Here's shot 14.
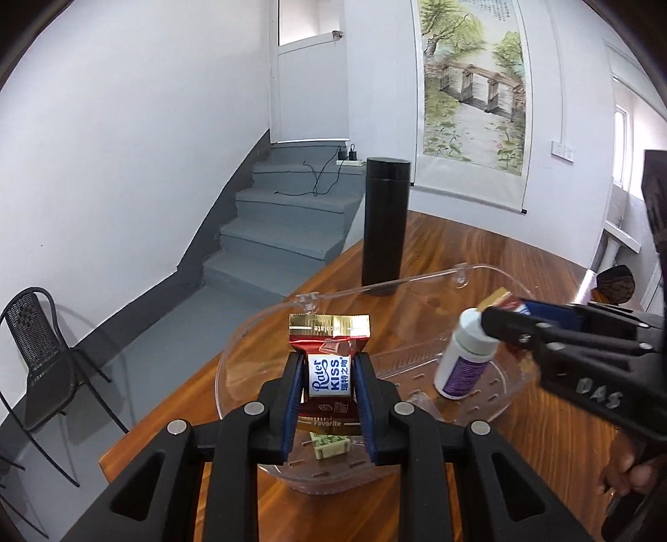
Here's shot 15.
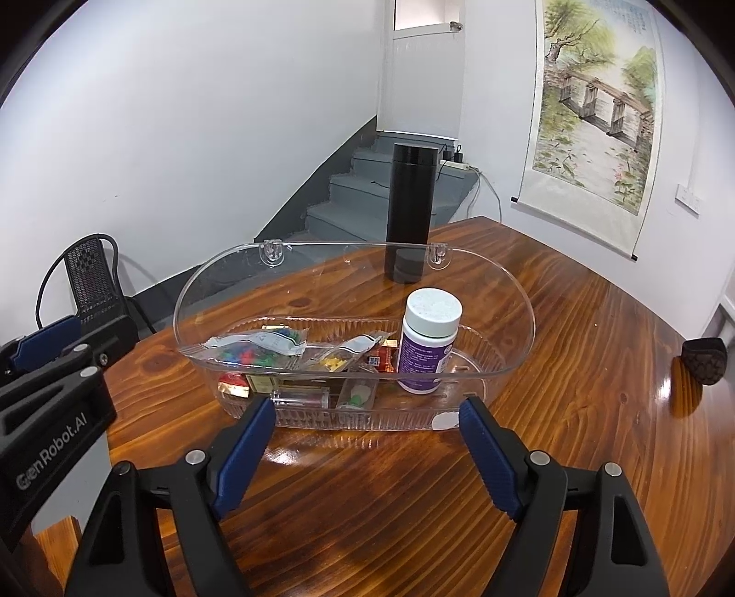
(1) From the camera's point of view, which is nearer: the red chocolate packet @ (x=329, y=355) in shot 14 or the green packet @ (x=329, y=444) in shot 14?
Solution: red chocolate packet
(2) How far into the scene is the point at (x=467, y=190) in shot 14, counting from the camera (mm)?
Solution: 1333
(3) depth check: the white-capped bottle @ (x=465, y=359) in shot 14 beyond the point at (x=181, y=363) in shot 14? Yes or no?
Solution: No.
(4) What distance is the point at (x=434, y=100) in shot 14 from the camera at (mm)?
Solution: 1129
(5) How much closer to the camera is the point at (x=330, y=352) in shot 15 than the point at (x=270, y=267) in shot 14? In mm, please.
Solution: 1404
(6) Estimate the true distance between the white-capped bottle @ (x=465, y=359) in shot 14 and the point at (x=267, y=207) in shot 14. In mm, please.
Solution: 1739
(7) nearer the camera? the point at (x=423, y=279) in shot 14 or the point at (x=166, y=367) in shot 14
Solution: point at (x=423, y=279) in shot 14
